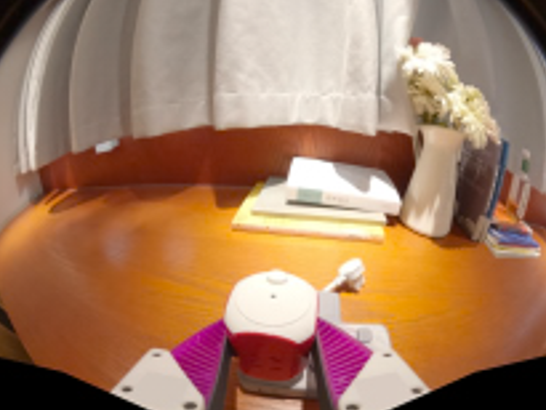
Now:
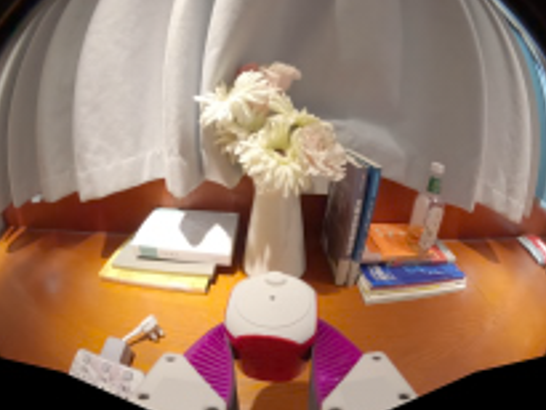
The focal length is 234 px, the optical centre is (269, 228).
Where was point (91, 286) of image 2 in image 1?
[218, 237]
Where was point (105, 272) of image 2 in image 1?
[240, 220]
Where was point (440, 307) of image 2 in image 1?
[531, 266]
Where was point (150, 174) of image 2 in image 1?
[299, 116]
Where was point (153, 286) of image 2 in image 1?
[319, 233]
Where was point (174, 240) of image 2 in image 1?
[338, 185]
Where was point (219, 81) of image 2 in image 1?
[407, 42]
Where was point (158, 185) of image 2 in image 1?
[298, 132]
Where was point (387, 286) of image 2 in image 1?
[505, 243]
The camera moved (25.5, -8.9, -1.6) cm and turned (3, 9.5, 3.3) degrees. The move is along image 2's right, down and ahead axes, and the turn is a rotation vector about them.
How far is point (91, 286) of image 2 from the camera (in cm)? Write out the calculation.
Same point in image 1: (218, 237)
Lens distortion: too large to triangulate
Depth ≈ 40.4 cm
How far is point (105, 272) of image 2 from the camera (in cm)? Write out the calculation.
Same point in image 1: (240, 220)
Lens distortion: too large to triangulate
Depth ≈ 42.5 cm
